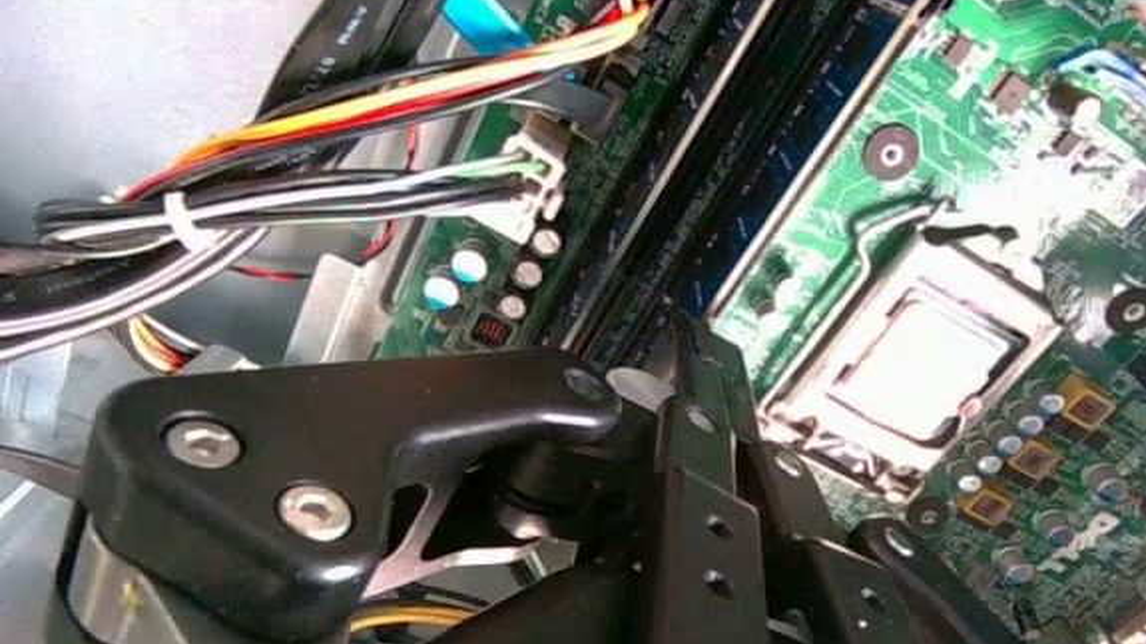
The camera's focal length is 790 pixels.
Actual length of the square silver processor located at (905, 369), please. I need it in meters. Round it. Roughly 0.06m at its longest.
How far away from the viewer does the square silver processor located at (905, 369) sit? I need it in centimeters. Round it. It's 19cm away.
